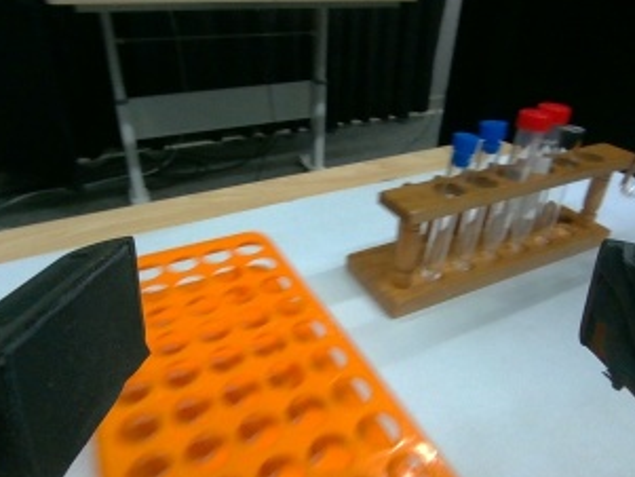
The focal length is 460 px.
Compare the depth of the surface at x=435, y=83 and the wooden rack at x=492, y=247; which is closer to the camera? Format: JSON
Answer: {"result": "wooden rack at x=492, y=247"}
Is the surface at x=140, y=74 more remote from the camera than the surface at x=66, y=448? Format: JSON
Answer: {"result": true}
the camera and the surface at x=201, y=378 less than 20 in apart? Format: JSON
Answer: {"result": true}
